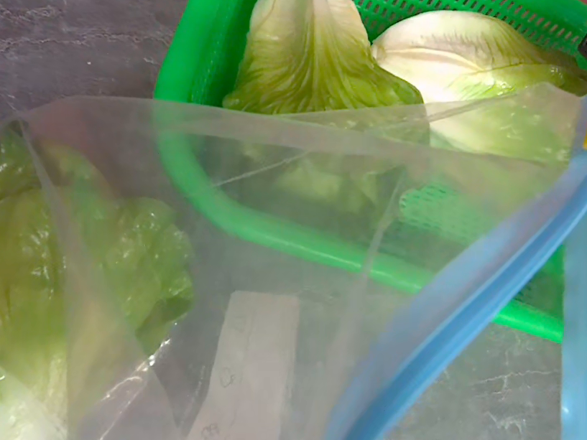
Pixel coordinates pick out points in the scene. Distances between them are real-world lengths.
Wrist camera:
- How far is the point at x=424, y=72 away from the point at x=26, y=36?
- Roughly 10.8 inches
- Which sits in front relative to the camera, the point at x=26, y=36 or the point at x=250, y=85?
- The point at x=250, y=85
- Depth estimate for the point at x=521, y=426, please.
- Roughly 14.5 inches
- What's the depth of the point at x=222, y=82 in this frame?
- Roughly 12.8 inches
